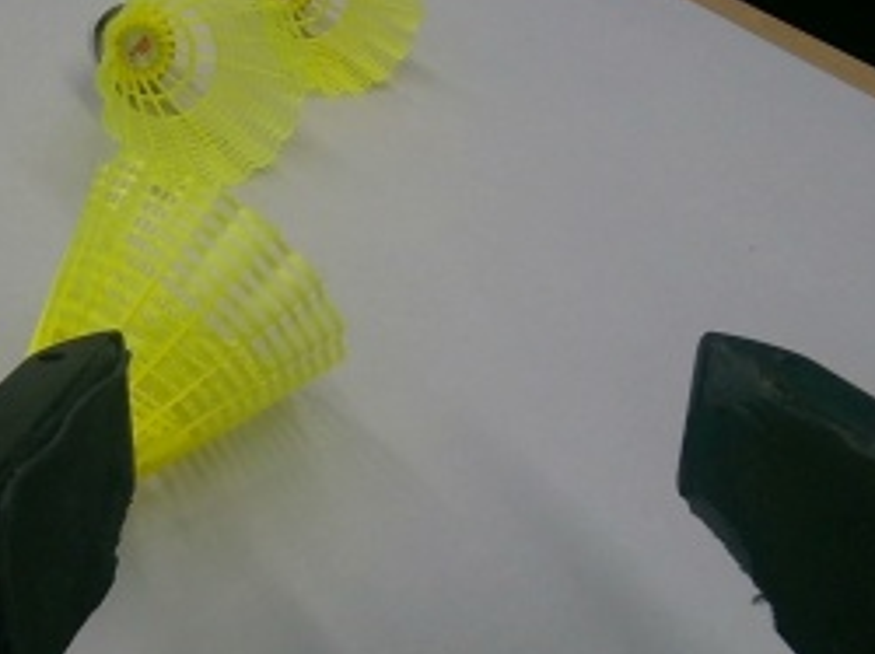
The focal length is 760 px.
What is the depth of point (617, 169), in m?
0.277
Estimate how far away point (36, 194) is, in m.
0.220
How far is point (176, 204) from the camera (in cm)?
13.8
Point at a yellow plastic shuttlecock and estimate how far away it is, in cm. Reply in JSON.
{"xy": [187, 274], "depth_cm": 13.6}
